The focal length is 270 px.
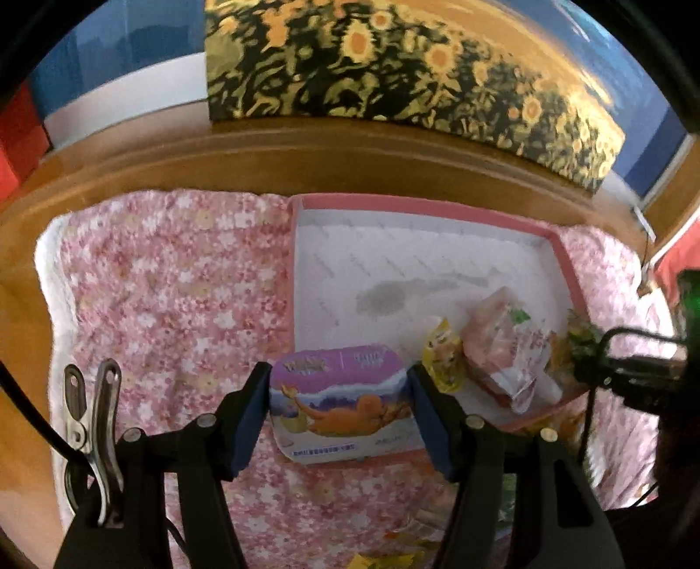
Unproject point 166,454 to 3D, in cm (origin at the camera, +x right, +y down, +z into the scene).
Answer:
(-5.4, 4.9, 6.1)

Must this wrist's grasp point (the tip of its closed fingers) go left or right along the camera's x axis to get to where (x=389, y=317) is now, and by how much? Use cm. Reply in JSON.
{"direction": "right", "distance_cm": 3.6}

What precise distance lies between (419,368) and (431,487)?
97mm

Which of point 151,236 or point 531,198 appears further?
point 531,198

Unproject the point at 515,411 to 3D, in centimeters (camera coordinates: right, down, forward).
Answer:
(12.7, 8.1, 14.9)

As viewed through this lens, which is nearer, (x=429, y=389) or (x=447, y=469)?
(x=447, y=469)

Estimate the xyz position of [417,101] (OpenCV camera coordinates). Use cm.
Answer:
(6.1, -15.2, 16.0)

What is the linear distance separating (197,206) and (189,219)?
0.035ft

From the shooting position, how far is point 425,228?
8.58 inches

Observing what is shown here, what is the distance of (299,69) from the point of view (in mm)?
131

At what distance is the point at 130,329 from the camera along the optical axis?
14.6cm

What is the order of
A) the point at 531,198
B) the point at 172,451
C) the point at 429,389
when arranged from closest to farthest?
1. the point at 172,451
2. the point at 429,389
3. the point at 531,198

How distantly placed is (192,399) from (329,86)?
22.6 cm

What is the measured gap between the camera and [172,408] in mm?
131

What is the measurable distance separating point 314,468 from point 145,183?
0.23 m

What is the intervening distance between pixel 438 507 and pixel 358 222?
0.713 feet

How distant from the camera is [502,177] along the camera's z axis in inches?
7.56

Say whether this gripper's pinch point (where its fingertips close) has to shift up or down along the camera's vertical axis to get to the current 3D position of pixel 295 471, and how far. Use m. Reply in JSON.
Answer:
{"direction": "down", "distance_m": 0.064}

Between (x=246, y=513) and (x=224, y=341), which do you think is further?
(x=224, y=341)

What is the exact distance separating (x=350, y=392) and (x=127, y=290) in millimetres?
178

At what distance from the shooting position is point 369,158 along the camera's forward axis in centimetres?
17.4

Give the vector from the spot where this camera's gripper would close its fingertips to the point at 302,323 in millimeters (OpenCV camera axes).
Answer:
(-23, -19, 41)

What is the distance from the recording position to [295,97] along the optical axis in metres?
0.15

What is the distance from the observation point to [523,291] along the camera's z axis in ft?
0.70

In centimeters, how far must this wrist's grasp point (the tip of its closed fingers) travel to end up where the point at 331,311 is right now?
5.5

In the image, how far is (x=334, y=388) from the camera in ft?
0.33

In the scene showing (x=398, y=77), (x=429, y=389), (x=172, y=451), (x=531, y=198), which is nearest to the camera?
(x=172, y=451)
